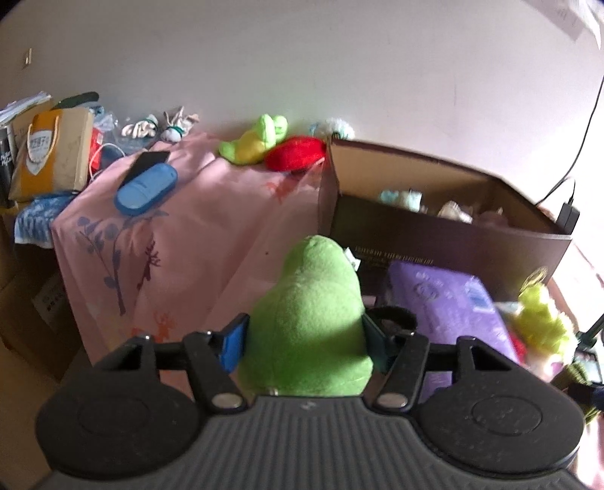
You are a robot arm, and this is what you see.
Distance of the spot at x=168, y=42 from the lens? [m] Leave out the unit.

0.560

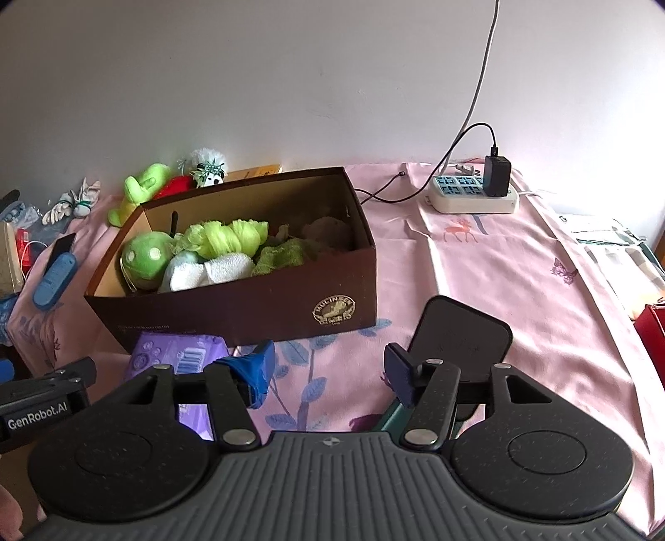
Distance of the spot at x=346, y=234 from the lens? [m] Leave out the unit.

0.409

